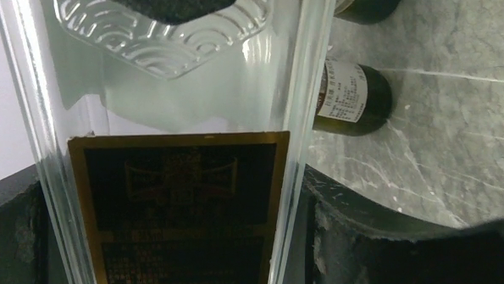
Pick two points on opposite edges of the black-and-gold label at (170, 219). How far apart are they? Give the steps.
Physical size ≈ 4.4 cm
Opposite edges: (84, 222), (276, 217)
Size in the image = √((276 − 84)² + (222 − 217)²) = 192 px
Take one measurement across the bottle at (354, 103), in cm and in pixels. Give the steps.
Physical size ≈ 6.9 cm
Opposite edges: (349, 135), (362, 65)
Size in the image = √((362 − 349)² + (135 − 65)²) = 71 px
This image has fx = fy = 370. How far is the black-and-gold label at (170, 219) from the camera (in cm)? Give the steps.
Depth = focal length × physical size ÷ size in the image = 370 × 4.4 ÷ 192 = 8.5 cm
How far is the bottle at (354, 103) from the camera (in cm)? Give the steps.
Depth = focal length × physical size ÷ size in the image = 370 × 6.9 ÷ 71 = 36.0 cm
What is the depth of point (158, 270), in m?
0.09
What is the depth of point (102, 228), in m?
0.08
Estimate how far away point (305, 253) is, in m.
0.11
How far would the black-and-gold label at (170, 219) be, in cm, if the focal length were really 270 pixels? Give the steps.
Depth = focal length × physical size ÷ size in the image = 270 × 4.4 ÷ 192 = 6.2 cm
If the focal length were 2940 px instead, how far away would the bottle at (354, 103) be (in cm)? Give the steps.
Depth = focal length × physical size ÷ size in the image = 2940 × 6.9 ÷ 71 = 285.7 cm
